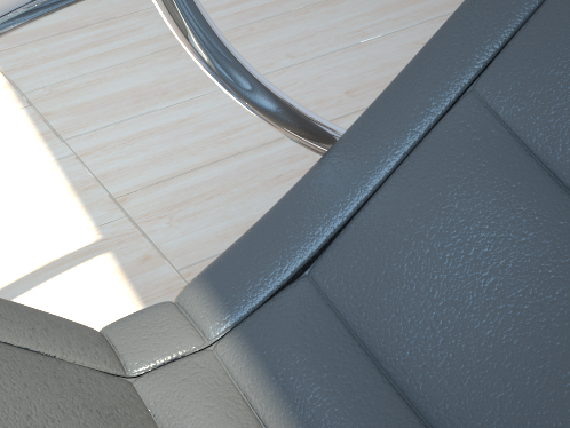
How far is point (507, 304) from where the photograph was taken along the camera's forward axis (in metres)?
0.75

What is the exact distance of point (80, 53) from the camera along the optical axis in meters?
2.23

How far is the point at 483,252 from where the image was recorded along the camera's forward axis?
0.78 meters

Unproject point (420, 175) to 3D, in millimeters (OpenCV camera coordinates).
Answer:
(109, -31, 825)

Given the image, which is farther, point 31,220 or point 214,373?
point 31,220

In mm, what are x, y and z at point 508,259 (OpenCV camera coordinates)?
(165, 33, 767)

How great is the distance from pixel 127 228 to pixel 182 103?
0.43 m

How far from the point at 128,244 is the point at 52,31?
939 mm

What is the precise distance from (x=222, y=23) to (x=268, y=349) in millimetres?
1607

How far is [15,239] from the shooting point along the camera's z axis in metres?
1.63

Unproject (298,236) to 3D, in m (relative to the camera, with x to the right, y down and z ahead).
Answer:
(0.01, 0.02, 0.85)

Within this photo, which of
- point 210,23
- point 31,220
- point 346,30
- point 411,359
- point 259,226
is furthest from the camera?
point 346,30

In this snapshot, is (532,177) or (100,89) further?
(100,89)

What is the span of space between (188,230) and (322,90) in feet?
1.68

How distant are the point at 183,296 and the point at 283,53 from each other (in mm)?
1350

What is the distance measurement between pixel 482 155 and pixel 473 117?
0.04 m

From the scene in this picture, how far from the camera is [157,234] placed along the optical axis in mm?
1621

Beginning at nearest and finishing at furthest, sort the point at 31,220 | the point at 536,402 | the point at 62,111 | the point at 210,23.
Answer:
the point at 536,402
the point at 210,23
the point at 31,220
the point at 62,111

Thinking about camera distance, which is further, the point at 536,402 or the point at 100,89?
the point at 100,89

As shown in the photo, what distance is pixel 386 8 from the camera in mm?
2315

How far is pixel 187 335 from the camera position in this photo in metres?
0.84

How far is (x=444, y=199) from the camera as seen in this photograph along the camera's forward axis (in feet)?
2.64

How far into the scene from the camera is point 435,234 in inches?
31.4
